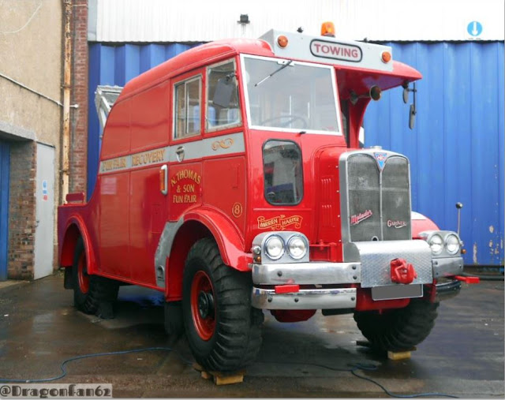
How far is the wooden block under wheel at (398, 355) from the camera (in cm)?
572.3
